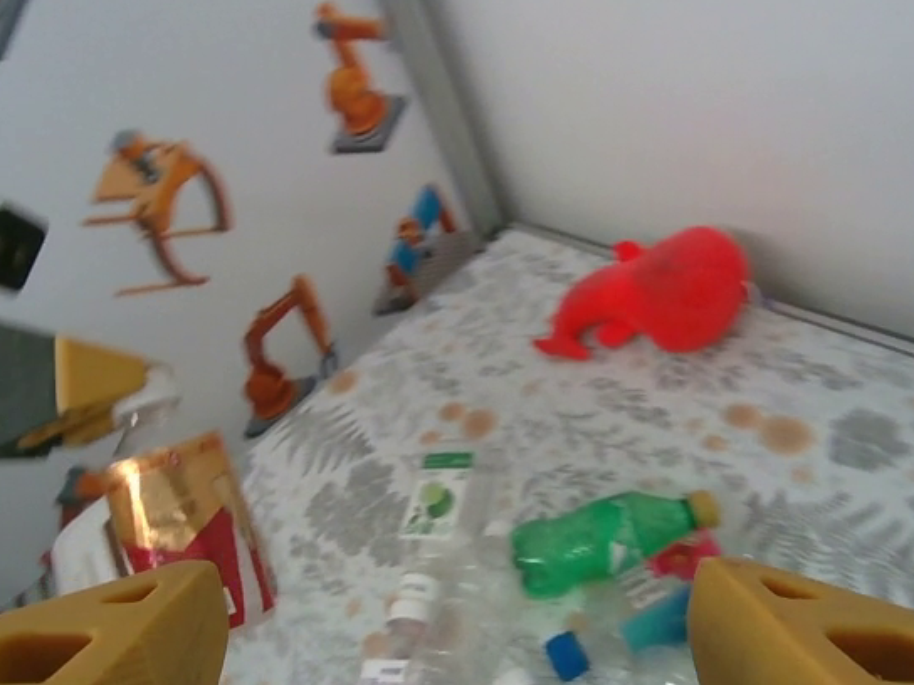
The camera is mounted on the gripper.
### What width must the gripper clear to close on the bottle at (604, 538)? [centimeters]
5.3 cm

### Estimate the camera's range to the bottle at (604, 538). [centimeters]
49.7 cm

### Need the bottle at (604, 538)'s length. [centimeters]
15.8 cm

